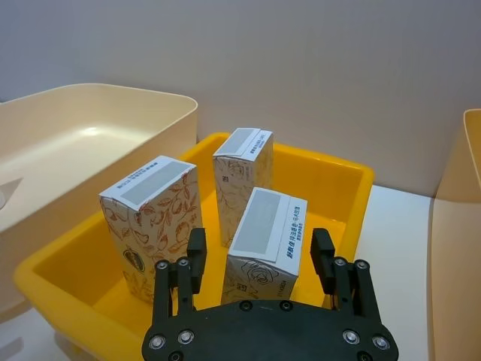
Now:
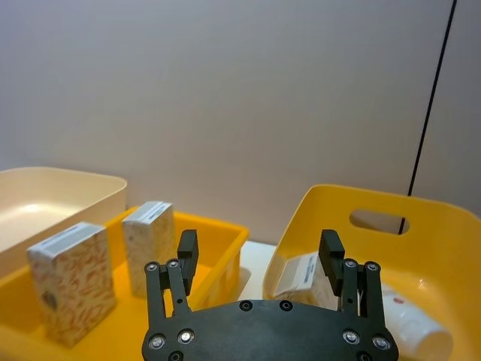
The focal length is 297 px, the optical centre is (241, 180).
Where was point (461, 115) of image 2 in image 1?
out of view
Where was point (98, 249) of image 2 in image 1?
[188, 194]
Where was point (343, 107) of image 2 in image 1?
out of view
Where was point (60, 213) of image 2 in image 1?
[126, 138]
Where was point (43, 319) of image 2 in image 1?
[127, 276]
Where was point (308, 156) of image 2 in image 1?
[463, 64]
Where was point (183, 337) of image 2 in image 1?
on the gripper
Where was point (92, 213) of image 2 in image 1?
[163, 140]
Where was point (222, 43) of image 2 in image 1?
out of view
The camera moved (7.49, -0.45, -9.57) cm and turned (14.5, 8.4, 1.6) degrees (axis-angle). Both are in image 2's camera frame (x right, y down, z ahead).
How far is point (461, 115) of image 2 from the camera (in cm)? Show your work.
Match in image 1: out of view, so can't triangulate
Depth by eye ≈ 37.7 cm
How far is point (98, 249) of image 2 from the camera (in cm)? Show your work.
Match in image 1: (188, 194)
Lens distortion: small
With the camera's turn undone = (188, 194) rotated by (-14.5, -8.4, -1.6) degrees = (139, 276)
Parallax in x = 139 - 98 = 41 px
Pixels from centre = 139 - 241 = -102 px
Depth = (focal length × move right - pixels from centre × move ahead) / parallax = (297 × 7.49 - (-102) × (-9.57)) / 41 = (2224.53 - 976.14) / 41 = 1248.39 / 41 = 30.4 cm
